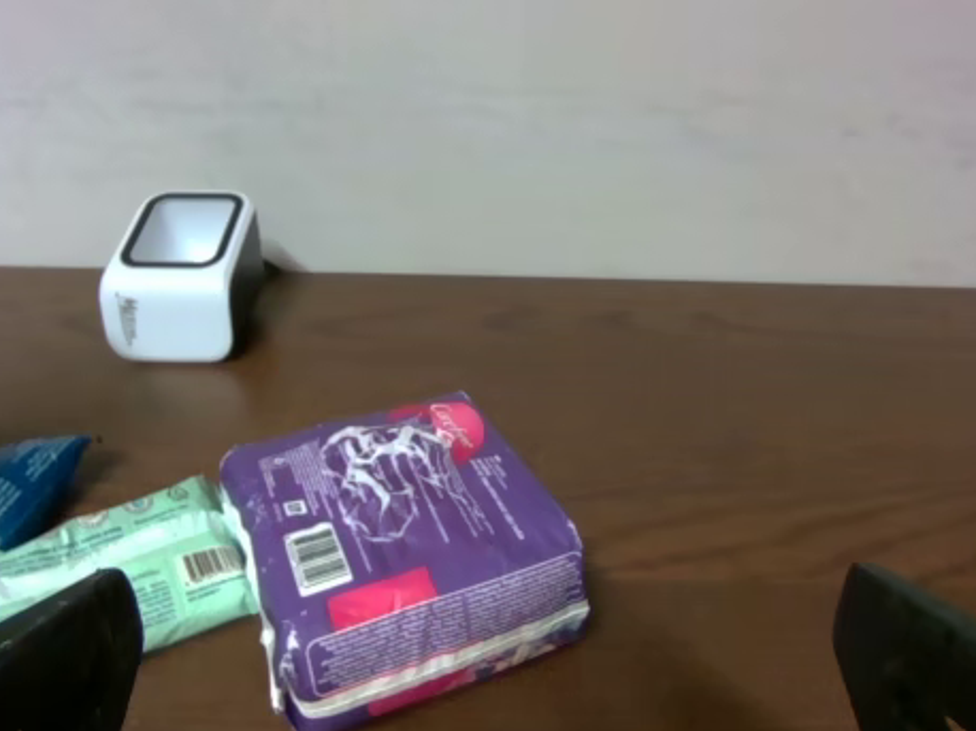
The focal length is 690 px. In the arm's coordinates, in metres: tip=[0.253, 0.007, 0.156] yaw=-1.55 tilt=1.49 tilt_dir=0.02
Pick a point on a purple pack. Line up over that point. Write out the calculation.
Purple pack: at (414, 555)
Spot straight below the gripper: below the picture
Gap right in the picture ≈ -0.025 m
Gap up in the picture ≈ 0.124 m
Picture right, in the arm's axes = (cos(yaw), sin(yaw)) = (cos(-1.55), sin(-1.55)) = (0.021, -1.000)
Picture up, in the arm's axes = (-sin(yaw), cos(yaw)) = (1.000, 0.021)
Move = gap right * picture right + gap up * picture up = -0.025 * (0.021, -1.000) + 0.124 * (1.000, 0.021) = (0.123, 0.028) m
Target = tip + move = (0.253, 0.007) + (0.123, 0.028) = (0.376, 0.035) m
Distance to move = sqrt(0.123^2 + 0.028^2) = 0.126 m
Already lined up (within 0.02 m)? 0.126 >= 0.02, so no
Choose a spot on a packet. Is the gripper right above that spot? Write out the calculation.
Packet: at (158, 535)
Spot straight below the gripper: below the picture
Gap right in the picture ≈ -0.137 m
Gap up in the picture ≈ 0.154 m
Picture right, in the arm's axes = (cos(yaw), sin(yaw)) = (cos(-1.55), sin(-1.55)) = (0.021, -1.000)
Picture up, in the arm's axes = (-sin(yaw), cos(yaw)) = (1.000, 0.021)
Move = gap right * picture right + gap up * picture up = -0.137 * (0.021, -1.000) + 0.154 * (1.000, 0.021) = (0.151, 0.140) m
Target = tip + move = (0.253, 0.007) + (0.151, 0.140) = (0.404, 0.147) m
Distance to move = sqrt(0.151^2 + 0.140^2) = 0.206 m
Lined up (within 0.02 m)? 0.206 >= 0.02, so no
